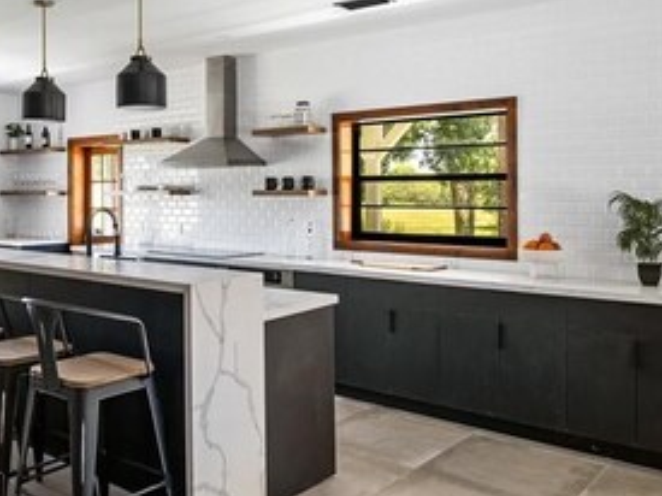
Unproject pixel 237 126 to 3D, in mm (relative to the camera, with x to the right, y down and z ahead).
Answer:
(-816, -1031, 6475)

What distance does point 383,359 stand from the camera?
199 inches

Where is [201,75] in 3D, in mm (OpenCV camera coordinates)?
(-1172, -1526, 6738)

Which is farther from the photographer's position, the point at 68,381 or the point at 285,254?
the point at 285,254

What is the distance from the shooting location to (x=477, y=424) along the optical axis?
4707mm

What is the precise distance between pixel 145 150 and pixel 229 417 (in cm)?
470

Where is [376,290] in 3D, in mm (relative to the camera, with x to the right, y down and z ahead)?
(279, 278, 5082)

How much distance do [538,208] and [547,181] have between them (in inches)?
7.0

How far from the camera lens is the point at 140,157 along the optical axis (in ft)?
24.0

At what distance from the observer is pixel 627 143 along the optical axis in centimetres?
474

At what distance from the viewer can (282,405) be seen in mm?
3449

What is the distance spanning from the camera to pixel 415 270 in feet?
16.9

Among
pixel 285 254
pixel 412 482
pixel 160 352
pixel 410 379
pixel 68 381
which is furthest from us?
pixel 285 254

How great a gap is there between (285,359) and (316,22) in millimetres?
2778

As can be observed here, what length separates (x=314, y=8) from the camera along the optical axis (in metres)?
4.93

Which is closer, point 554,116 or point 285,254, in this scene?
point 554,116

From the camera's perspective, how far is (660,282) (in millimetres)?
4513

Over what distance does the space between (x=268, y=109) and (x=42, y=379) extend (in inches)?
156

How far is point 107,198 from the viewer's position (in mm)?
7991

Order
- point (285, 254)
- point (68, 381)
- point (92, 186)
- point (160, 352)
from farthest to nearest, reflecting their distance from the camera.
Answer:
point (92, 186) → point (285, 254) → point (160, 352) → point (68, 381)

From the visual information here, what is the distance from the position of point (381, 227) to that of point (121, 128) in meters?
3.08

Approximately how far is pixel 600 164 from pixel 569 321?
3.56 ft
